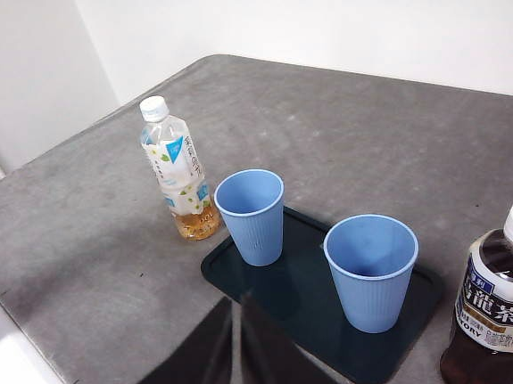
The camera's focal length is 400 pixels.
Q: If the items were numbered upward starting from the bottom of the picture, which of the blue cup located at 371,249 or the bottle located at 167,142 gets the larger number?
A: the bottle
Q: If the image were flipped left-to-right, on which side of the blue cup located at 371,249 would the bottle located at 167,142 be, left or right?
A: right
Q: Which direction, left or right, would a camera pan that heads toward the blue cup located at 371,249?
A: right
